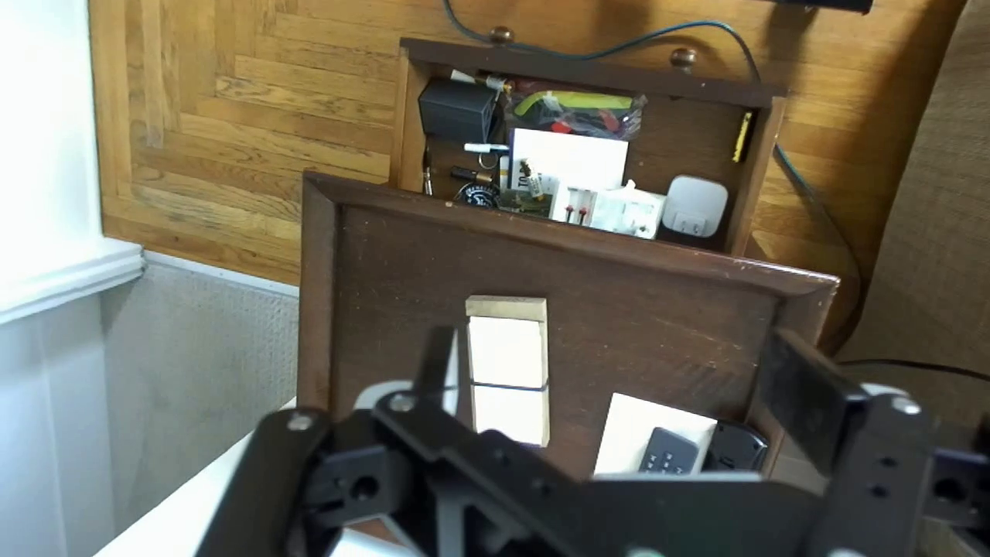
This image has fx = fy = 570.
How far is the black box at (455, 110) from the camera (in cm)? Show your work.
Actual size ≈ 9.0 cm
Edges: (419, 104), (500, 119)
Size in pixels = √((500 − 419)² + (119 − 104)²) = 82 px
Depth = focal length × actual size ÷ size in pixels = 570 × 9.0 ÷ 82 = 62.6 cm
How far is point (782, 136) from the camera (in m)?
1.068
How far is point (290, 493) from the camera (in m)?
0.089
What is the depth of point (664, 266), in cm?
51.2
